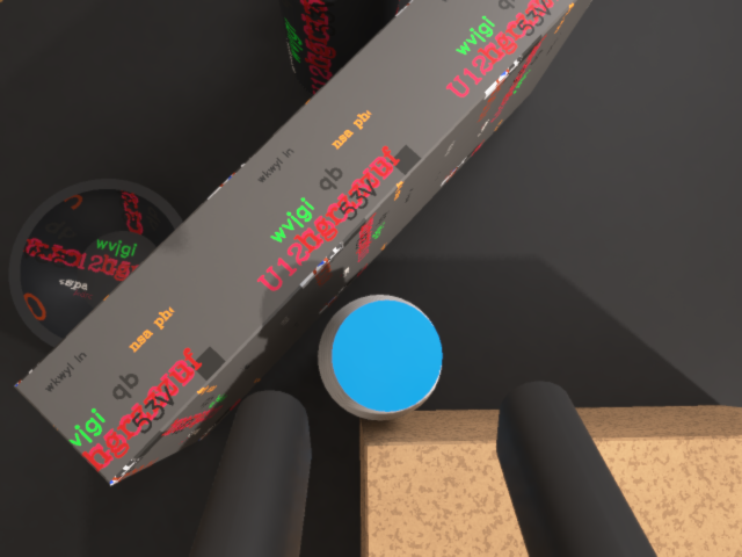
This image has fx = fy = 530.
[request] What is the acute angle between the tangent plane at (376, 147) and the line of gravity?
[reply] 90°
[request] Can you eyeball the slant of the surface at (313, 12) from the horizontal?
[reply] 90°
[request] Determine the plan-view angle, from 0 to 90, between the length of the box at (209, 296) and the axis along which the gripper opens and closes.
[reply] 45°
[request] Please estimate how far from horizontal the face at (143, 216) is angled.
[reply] 51°
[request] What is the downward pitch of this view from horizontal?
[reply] 81°
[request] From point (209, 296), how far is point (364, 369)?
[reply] 54 millimeters
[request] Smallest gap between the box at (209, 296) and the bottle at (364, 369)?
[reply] 12 millimeters
